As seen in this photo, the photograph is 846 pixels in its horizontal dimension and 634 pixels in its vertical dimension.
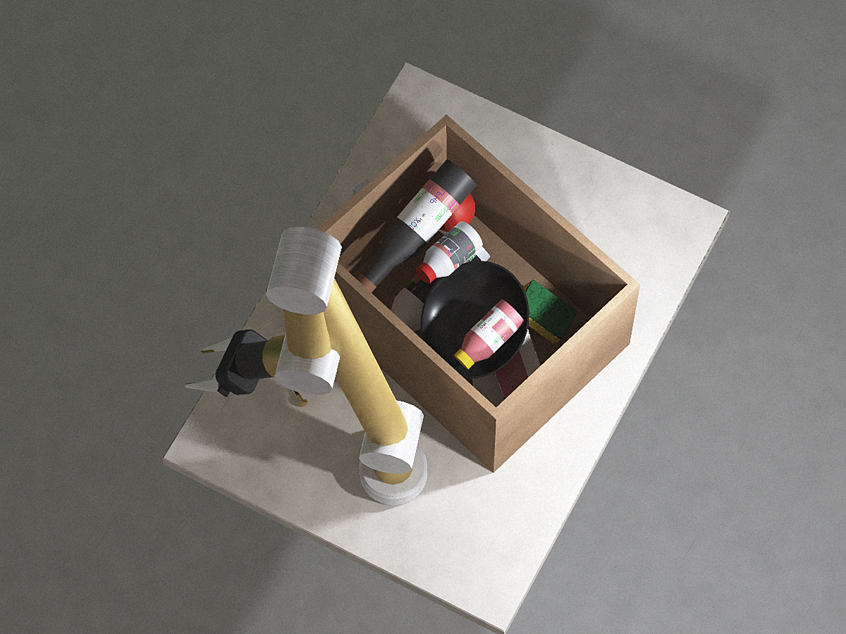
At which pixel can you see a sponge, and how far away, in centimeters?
(548, 312), 367.1 centimeters

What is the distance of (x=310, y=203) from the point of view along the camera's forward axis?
15.653 ft

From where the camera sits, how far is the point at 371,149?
3.85 metres

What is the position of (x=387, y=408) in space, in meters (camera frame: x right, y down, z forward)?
(-0.050, 0.127, 3.352)

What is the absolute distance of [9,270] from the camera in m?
4.72

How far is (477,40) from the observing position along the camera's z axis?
193.69 inches

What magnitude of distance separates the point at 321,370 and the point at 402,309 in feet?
1.78

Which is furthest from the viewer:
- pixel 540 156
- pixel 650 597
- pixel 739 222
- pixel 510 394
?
pixel 739 222

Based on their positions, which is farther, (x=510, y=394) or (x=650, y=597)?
(x=650, y=597)

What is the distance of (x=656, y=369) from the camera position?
4.62m

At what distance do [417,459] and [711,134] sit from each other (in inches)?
58.24

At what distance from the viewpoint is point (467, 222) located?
365.9cm

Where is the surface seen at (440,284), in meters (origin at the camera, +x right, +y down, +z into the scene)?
(0.027, -0.048, 3.613)

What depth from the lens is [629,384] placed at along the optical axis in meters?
3.68

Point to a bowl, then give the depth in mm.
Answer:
(467, 308), 3621 mm

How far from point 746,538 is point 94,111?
61.40 inches

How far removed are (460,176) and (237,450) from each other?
53.5 centimetres

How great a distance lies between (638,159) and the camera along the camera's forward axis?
15.763 feet

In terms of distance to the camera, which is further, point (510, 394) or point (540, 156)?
point (540, 156)
